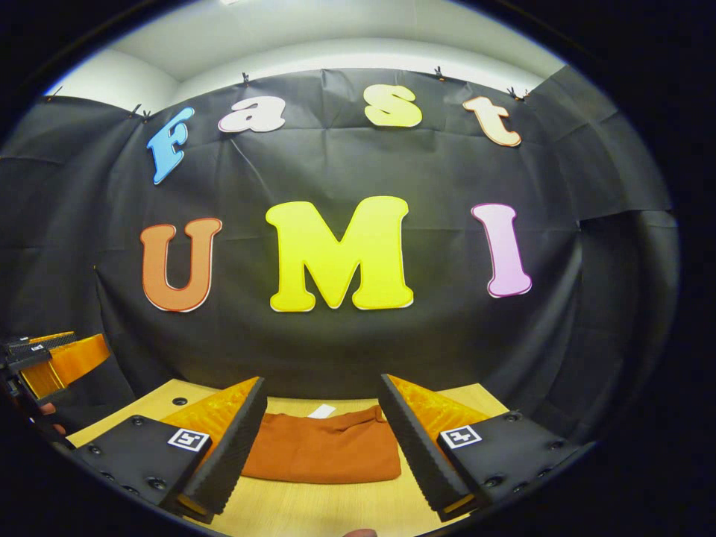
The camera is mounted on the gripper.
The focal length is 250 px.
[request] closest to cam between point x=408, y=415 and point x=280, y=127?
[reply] Point x=408, y=415
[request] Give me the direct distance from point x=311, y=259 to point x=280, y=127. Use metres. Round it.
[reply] 0.49 meters
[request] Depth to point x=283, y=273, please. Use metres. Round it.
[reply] 0.58 meters
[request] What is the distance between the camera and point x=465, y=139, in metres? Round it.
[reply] 0.63 meters
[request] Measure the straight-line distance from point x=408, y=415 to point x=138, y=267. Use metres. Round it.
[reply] 0.85 meters
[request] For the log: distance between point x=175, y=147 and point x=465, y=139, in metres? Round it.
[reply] 1.01 meters
